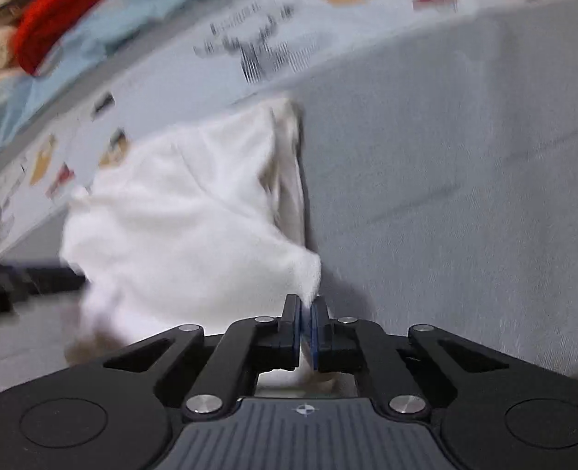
Which is the closer of the two, the spot at 492,436 or the spot at 496,74? Answer in a sentence.
Comparing how far the spot at 492,436 and the spot at 496,74 are from the camera, the nearer is the spot at 492,436.

Calculate the distance from the spot at 284,58 to the spot at 509,226. Report lengths in meters. Answer in a sentence.
Measured in 3D, the distance from the spot at 284,58 to the spot at 509,226 is 0.317 m.

Checking: how far is the spot at 244,14 from my camera right now? Report lengths in meters. Answer in a sentence.
The camera's distance to the spot at 244,14 comes out to 0.491 m.

Depth reading at the spot at 284,58? Report lengths in meters. Answer in a sentence.
The spot at 284,58 appears at a camera distance of 0.380 m.

